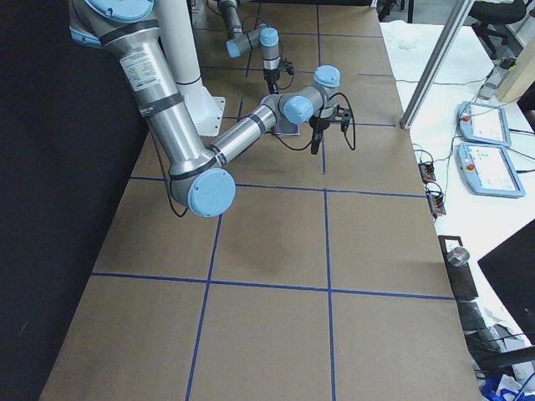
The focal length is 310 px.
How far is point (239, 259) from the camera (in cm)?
106.9
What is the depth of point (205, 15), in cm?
206.5
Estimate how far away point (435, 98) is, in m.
1.74
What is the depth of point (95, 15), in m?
0.54
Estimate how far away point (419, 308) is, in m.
0.97
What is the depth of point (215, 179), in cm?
68.7
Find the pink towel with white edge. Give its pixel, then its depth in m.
(282, 126), 1.428 m
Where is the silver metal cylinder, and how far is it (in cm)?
(460, 256), 109.4 cm
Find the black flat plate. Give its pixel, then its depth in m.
(462, 285), 1.054 m
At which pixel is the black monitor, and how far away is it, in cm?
(511, 265), 87.8 cm
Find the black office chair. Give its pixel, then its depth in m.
(490, 18), 3.042 m
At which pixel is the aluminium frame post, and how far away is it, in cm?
(410, 114), 137.8 cm
